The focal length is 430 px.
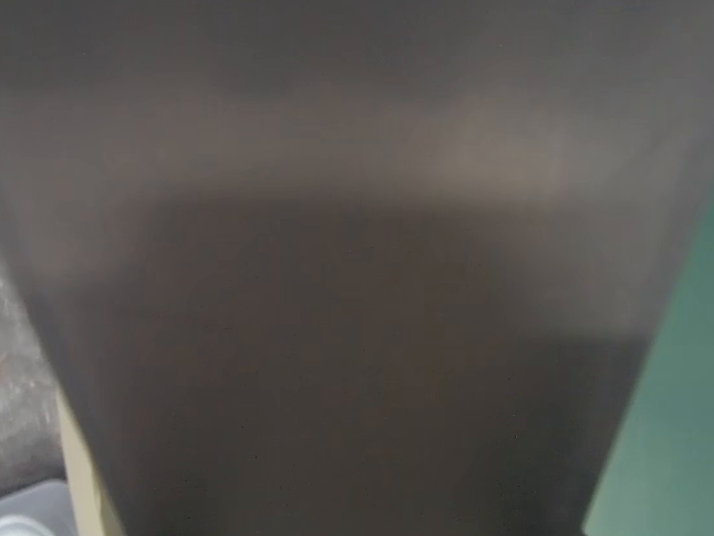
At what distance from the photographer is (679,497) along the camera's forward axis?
0.154m

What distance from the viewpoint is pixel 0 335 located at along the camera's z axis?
191 mm

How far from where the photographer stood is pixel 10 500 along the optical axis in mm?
190

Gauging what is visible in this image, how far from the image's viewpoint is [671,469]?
0.501 ft

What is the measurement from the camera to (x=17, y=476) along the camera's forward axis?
20.1 cm

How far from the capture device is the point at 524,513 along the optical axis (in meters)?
0.065

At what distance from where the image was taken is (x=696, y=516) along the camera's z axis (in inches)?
6.11

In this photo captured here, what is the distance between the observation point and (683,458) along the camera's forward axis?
0.500 ft
